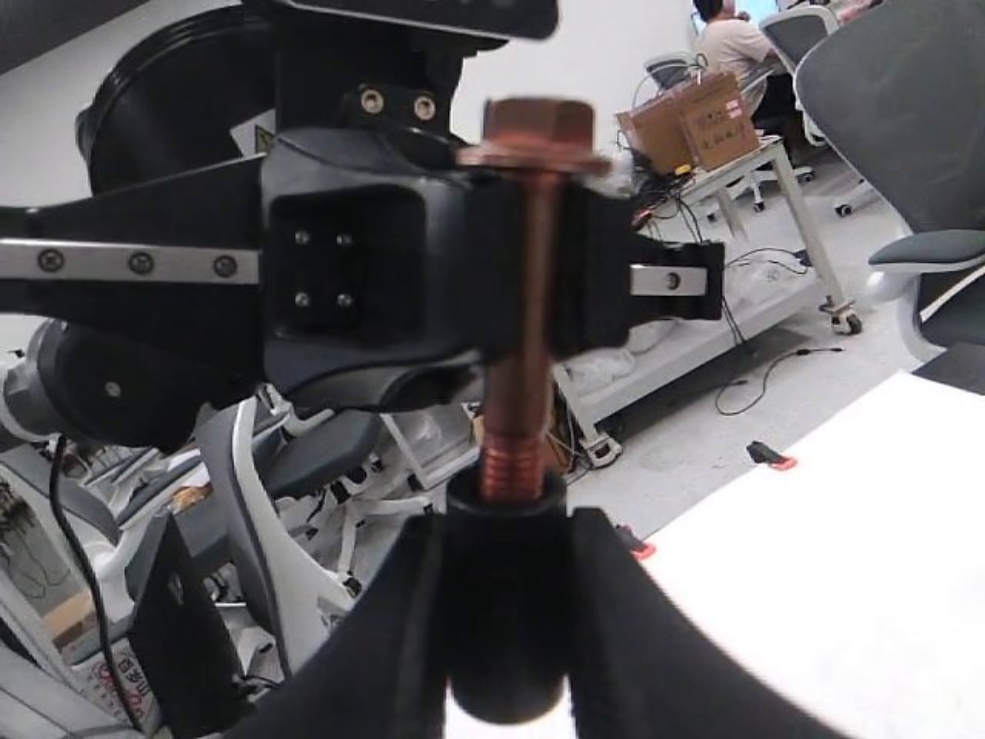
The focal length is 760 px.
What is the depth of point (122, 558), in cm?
218.1
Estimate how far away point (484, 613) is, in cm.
10.2
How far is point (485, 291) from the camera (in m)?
0.096
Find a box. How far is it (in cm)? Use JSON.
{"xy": [716, 122], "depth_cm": 288.4}
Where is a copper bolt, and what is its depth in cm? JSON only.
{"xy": [539, 139], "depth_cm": 9.5}
